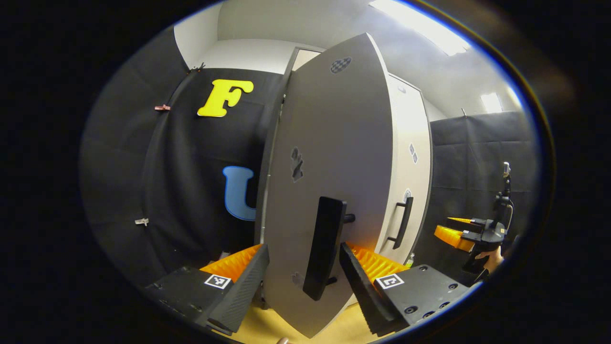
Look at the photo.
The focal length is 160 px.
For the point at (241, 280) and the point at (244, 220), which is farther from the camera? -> The point at (244, 220)
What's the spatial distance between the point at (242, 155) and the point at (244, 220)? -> Around 401 millimetres
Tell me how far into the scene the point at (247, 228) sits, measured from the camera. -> Around 768 millimetres
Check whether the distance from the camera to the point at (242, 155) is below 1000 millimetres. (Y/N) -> Y
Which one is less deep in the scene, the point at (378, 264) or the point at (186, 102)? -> The point at (378, 264)
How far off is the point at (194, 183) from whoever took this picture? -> Around 650 millimetres
